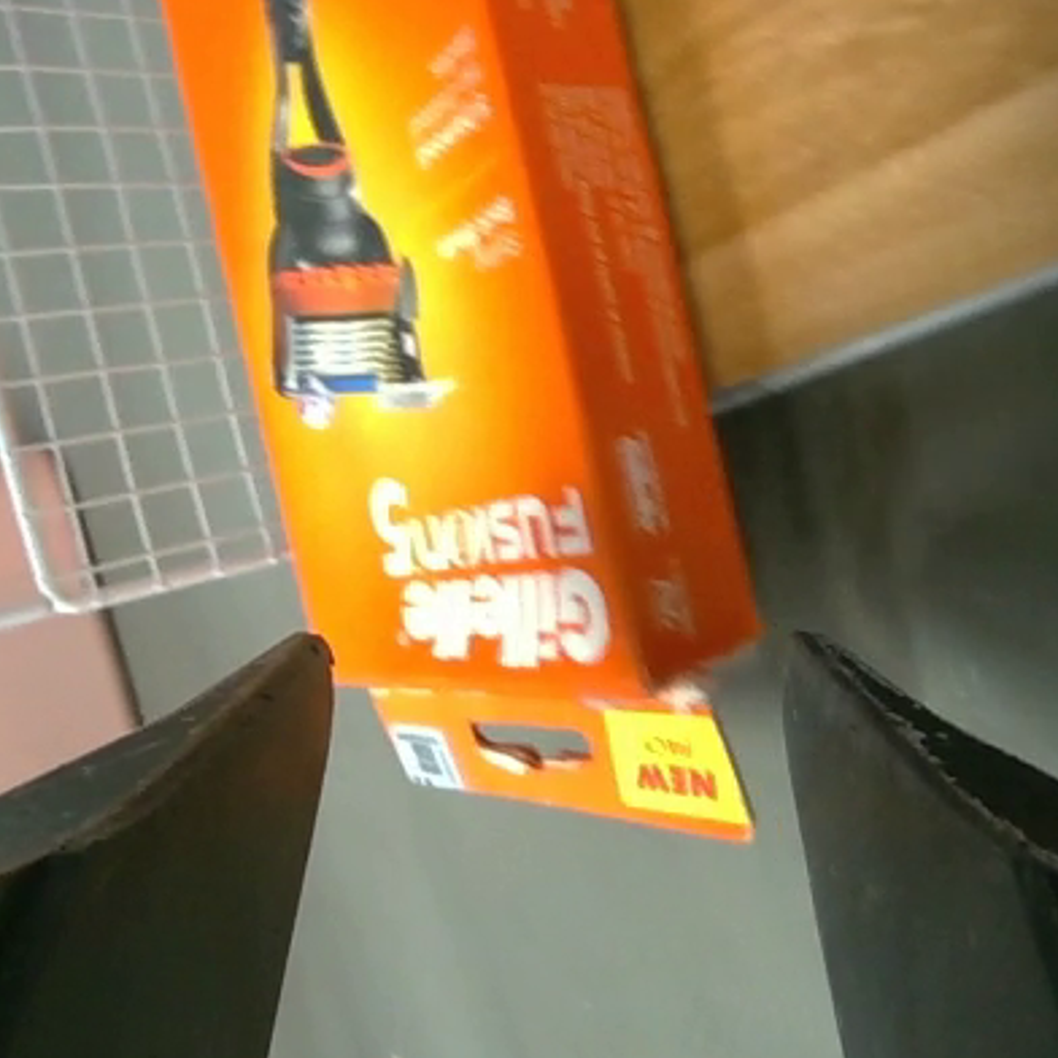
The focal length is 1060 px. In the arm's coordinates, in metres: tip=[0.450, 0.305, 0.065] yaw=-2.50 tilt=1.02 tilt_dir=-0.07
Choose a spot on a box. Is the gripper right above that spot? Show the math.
Box: pixel (425, 149)
Going straight down, the gripper lands at: (578, 639)
Error right in the image ≈ -0.033 m
Error up in the image ≈ 0.067 m
Image right, in the arm's axes = (cos(yaw), sin(yaw)) = (cos(-2.50), sin(-2.50)) = (-0.801, -0.598)
Image up, in the arm's axes = (-sin(yaw), cos(yaw)) = (0.598, -0.801)
Move = error right · image right + error up · image up = -0.033 · (-0.801, -0.598) + 0.067 · (0.598, -0.801) = (0.066, -0.034) m
Target = tip + move = (0.450, 0.305) + (0.066, -0.034) = (0.516, 0.271) m
Distance to move = √(0.066² + (-0.034)²) = 0.074 m
Lined up (within 0.02 m)? 0.074 ≥ 0.02, so no
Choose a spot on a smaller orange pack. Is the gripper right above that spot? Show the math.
Smaller orange pack: pixel (646, 762)
Going straight down, the gripper lands at: (578, 639)
Error right in the image ≈ 0.003 m
Error up in the image ≈ -0.022 m
Image right, in the arm's axes = (cos(yaw), sin(yaw)) = (cos(-2.50), sin(-2.50)) = (-0.801, -0.598)
Image up, in the arm's axes = (-sin(yaw), cos(yaw)) = (0.598, -0.801)
Move = error right · image right + error up · image up = 0.003 · (-0.801, -0.598) + (-0.022) · (0.598, -0.801) = (-0.016, 0.016) m
Target = tip + move = (0.450, 0.305) + (-0.016, 0.016) = (0.434, 0.321) m
Distance to move = √((-0.016)² + 0.016²) = 0.023 m
Lined up (within 0.02 m)? 0.023 ≥ 0.02, so no
